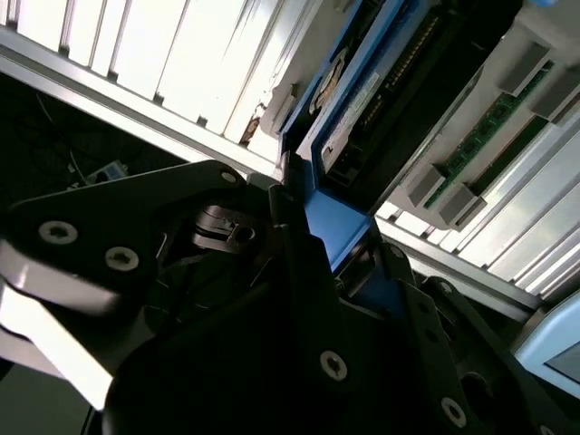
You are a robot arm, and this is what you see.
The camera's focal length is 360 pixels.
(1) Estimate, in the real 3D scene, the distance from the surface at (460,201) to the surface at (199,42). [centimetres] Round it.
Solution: 26 centimetres
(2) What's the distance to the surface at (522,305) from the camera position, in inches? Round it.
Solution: 16 inches
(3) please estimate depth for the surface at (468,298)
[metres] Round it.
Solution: 0.41 metres
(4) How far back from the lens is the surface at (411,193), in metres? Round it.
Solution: 0.32 metres
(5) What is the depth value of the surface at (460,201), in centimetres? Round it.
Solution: 31 centimetres
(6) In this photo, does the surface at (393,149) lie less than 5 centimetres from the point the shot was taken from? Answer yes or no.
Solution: no
